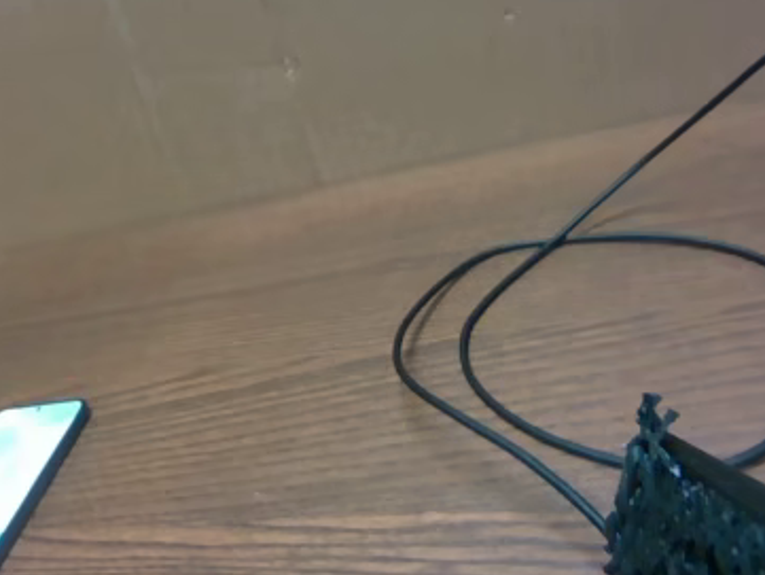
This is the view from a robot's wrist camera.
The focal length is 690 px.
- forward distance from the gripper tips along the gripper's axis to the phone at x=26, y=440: 263 millimetres
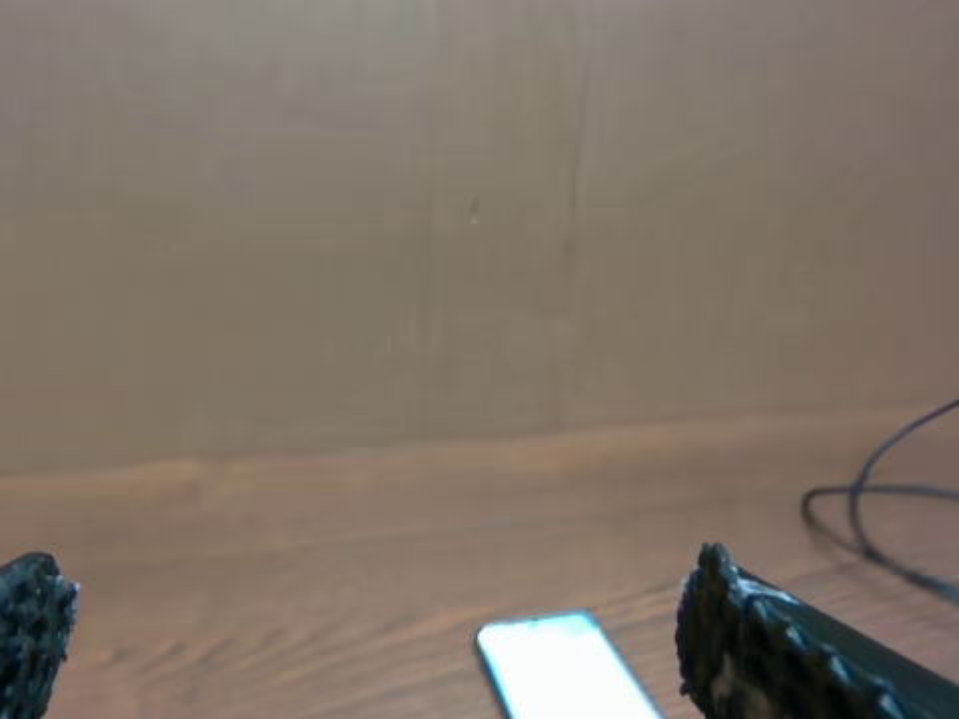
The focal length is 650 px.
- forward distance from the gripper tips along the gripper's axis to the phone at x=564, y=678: 179 millimetres
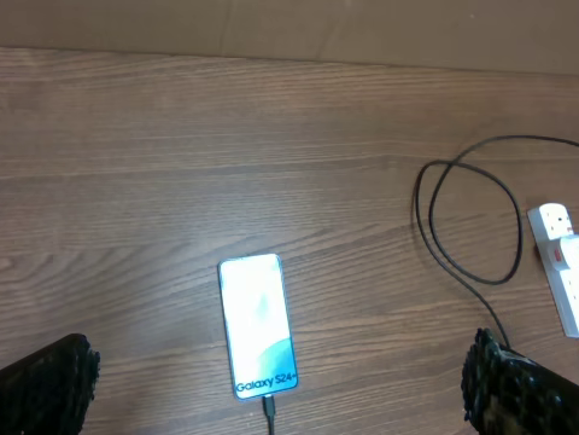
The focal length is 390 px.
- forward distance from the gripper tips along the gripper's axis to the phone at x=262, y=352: 272 millimetres
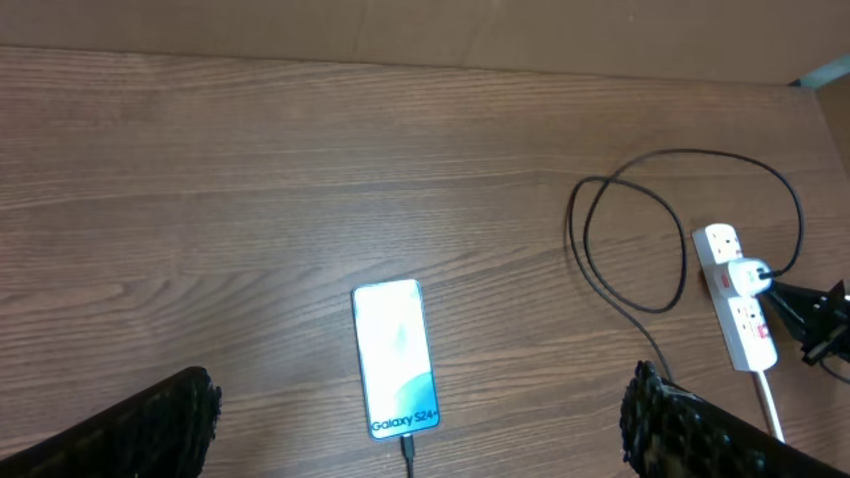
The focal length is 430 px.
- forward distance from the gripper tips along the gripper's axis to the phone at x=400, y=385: 274 millimetres
